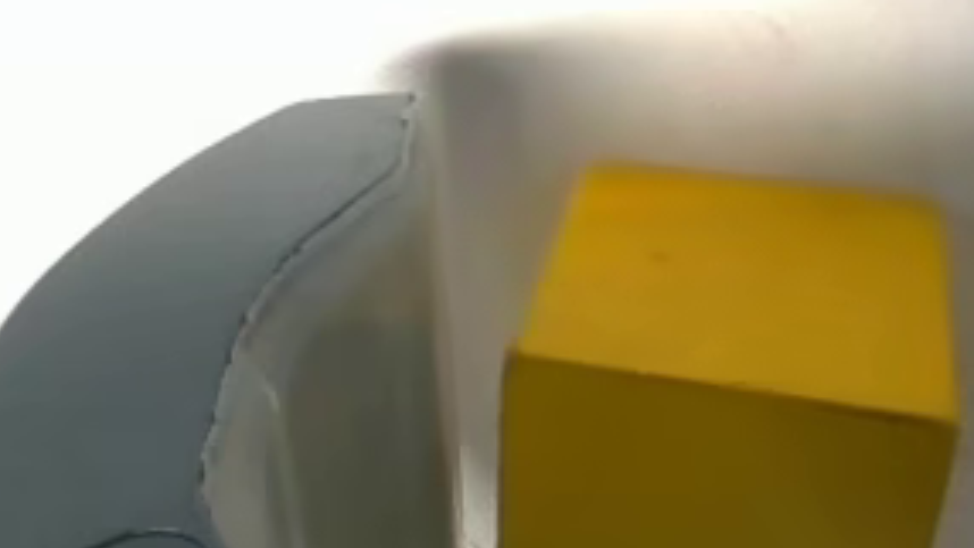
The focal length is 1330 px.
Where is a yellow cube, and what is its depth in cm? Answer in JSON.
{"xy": [727, 372], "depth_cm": 11.9}
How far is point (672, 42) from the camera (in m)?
0.14
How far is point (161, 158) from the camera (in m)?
0.17
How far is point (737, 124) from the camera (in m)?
0.15
